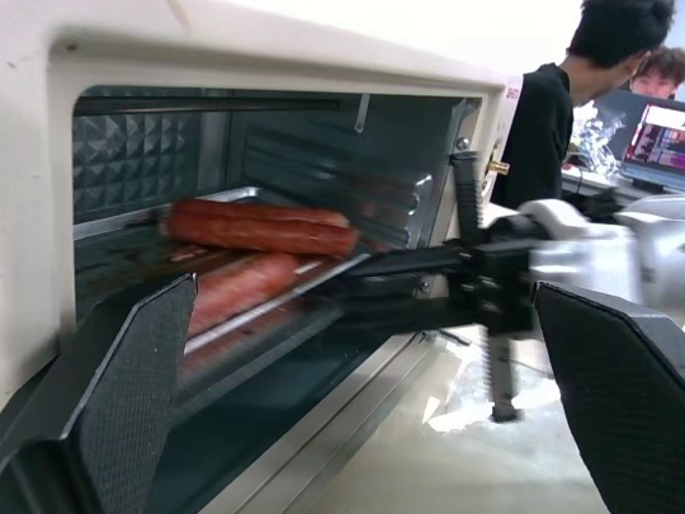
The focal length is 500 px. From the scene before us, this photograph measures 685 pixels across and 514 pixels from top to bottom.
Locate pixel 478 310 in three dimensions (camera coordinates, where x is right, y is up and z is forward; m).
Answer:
(0.060, -0.023, 0.221)

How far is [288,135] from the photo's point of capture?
409 millimetres

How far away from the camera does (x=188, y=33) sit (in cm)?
9.7

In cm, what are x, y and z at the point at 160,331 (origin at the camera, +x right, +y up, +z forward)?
(-3.1, -1.3, 8.4)

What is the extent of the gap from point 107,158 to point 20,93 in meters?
0.295

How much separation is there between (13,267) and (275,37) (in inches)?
2.99

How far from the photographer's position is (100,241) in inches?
12.82

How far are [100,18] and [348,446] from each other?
23.0 cm

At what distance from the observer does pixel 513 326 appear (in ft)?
0.713

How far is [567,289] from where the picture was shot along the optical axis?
3.77 inches

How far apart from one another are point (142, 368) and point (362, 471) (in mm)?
205

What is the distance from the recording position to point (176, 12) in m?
0.093

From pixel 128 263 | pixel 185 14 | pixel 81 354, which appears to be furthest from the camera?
pixel 128 263

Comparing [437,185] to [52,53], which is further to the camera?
[437,185]

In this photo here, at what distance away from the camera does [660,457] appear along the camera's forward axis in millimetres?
67

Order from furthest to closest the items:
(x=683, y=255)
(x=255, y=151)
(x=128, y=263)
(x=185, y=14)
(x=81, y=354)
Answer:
(x=255, y=151) → (x=128, y=263) → (x=683, y=255) → (x=185, y=14) → (x=81, y=354)

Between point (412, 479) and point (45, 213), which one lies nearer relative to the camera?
point (45, 213)

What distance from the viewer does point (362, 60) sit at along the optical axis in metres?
0.154

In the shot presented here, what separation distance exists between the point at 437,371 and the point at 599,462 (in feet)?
0.883

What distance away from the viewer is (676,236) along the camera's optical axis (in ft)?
0.709

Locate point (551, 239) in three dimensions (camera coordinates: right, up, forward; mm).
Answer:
(93, 8, 226)

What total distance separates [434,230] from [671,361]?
0.286 meters
